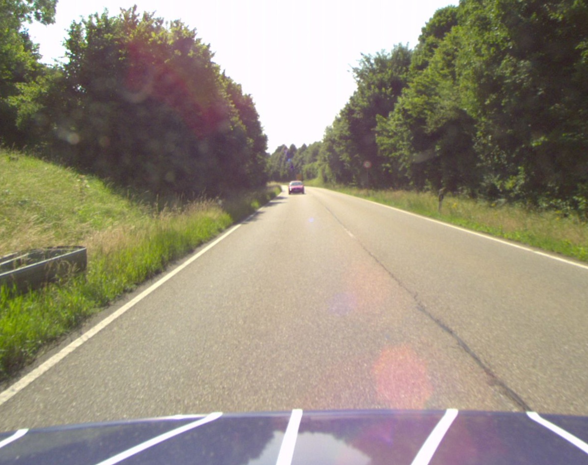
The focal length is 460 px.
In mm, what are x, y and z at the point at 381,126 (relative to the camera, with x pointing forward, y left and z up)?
(32386, -6306, 7715)

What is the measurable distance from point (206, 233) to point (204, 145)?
57.5 ft

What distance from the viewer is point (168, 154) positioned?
21.6 m

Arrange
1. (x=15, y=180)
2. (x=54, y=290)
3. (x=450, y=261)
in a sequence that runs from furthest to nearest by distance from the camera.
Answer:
1. (x=15, y=180)
2. (x=450, y=261)
3. (x=54, y=290)

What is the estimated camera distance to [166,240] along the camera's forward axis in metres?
9.16

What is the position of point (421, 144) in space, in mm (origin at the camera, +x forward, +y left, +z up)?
(24324, -6867, 4778)

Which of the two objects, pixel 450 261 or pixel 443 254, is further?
pixel 443 254

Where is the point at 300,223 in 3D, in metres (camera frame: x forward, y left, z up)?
(16.90, -0.23, 0.37)

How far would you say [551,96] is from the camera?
12.5 meters

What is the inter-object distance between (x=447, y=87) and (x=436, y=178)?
573cm

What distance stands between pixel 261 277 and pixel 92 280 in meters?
2.74

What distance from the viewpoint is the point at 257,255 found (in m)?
10.3

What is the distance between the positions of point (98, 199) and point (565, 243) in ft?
44.5

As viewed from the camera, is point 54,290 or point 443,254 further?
point 443,254

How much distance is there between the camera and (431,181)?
24.7 m

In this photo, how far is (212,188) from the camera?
98.1 feet

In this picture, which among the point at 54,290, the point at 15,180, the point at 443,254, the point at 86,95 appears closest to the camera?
the point at 54,290

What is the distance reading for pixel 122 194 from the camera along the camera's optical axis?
58.9 feet

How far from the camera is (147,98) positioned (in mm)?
21644

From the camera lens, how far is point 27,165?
1591 centimetres

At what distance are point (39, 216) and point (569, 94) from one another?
1365 centimetres

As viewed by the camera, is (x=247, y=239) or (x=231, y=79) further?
(x=231, y=79)

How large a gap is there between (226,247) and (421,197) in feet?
46.5
